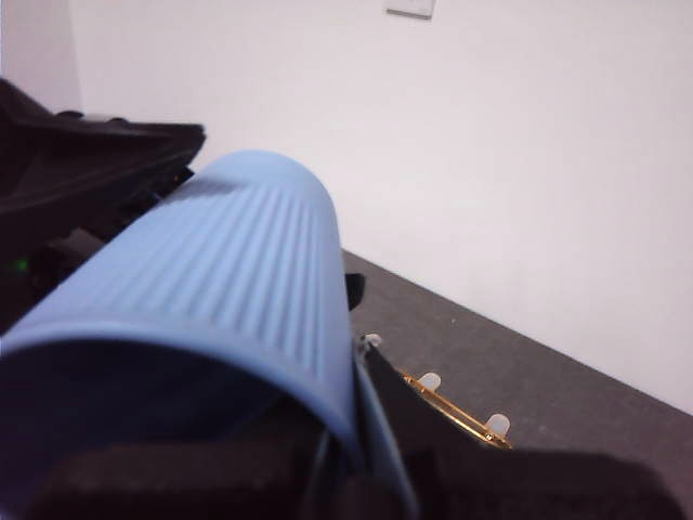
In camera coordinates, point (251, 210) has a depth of 13.0 centimeters.
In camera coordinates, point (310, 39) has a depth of 85.5 centimeters.
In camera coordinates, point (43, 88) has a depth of 118.1 centimeters.
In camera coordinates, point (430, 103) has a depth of 78.5 centimeters.
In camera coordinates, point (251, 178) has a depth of 15.4 centimeters.
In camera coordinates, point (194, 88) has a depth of 103.2 centimeters.
